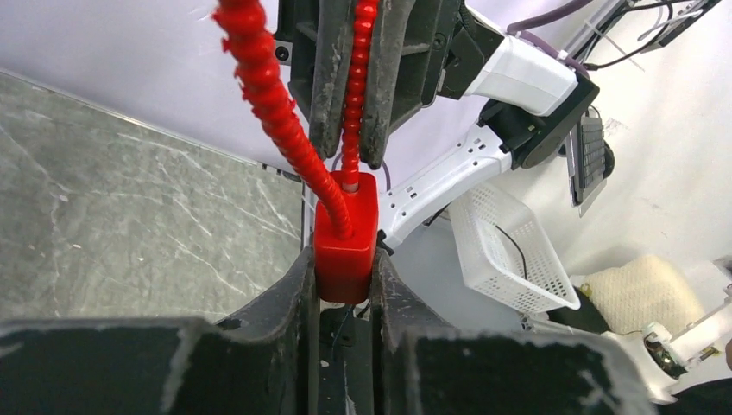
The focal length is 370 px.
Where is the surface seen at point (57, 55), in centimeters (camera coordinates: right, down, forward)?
(-48.4, -24.2, 58.0)

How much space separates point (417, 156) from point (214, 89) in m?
0.412

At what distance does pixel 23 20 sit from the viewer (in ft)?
1.785

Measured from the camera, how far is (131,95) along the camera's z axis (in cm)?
63.3

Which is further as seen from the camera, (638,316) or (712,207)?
(712,207)

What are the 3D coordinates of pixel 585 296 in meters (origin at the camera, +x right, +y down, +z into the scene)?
(0.885, 0.349, 1.483)

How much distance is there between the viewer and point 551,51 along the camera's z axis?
0.422 meters

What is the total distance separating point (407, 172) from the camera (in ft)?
2.694

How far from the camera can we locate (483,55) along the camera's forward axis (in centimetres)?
28.5

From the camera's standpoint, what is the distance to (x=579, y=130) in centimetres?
61.6

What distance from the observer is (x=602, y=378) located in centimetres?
3.1

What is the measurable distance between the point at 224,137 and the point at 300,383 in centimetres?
70.6

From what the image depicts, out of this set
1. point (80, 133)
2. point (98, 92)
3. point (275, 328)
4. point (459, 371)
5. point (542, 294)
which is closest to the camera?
point (459, 371)

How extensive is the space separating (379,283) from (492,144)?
39.3 cm

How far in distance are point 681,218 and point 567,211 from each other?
561 millimetres

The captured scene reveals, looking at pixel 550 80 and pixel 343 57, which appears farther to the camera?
pixel 550 80

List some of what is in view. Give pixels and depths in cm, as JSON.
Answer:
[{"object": "white basket", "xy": [509, 251], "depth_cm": 97.3}]

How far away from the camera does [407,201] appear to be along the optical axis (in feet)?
1.577
